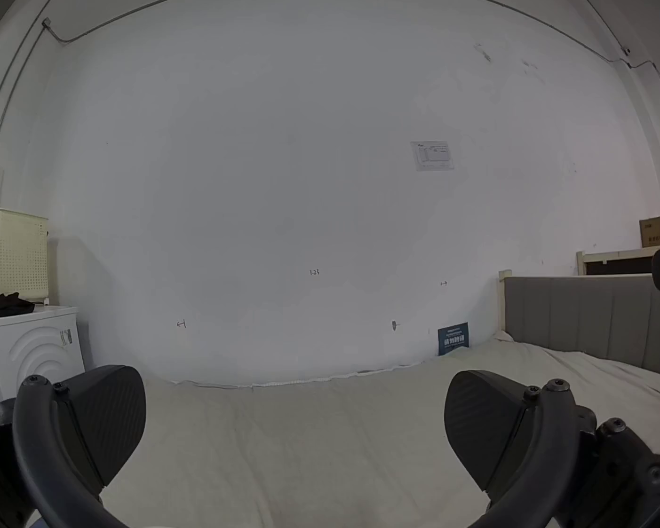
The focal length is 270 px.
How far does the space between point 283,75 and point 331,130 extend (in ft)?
1.423

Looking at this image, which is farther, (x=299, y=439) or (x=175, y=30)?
(x=175, y=30)

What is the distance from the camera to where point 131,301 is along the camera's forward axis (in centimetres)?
108.8

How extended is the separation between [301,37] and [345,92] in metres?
0.494

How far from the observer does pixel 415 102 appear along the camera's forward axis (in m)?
1.254

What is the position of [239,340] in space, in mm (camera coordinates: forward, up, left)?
(1137, -353, 398)

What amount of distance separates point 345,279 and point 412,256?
0.337m

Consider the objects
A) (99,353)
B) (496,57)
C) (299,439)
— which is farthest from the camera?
(496,57)

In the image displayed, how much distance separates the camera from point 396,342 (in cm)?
120.9

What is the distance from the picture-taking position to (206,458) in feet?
1.701

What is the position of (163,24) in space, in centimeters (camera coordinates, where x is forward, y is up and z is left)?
(109.7, 168.1, 113.3)

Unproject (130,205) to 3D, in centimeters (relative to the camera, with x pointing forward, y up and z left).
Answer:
(109.2, 28.4, 101.9)

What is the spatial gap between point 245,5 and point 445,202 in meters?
1.815

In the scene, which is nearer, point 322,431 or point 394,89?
point 322,431

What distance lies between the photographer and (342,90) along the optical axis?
1.213m

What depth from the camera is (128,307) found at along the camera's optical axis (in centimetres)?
108.4

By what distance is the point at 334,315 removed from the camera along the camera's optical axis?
1.184 metres

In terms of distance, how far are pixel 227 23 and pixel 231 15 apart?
98 mm

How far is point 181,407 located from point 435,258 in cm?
124.1

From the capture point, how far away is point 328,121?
1202mm

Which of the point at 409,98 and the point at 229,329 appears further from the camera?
the point at 409,98

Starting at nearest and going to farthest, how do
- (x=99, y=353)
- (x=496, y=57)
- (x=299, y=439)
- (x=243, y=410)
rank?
1. (x=299, y=439)
2. (x=243, y=410)
3. (x=99, y=353)
4. (x=496, y=57)

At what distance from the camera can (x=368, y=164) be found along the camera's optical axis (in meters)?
1.217
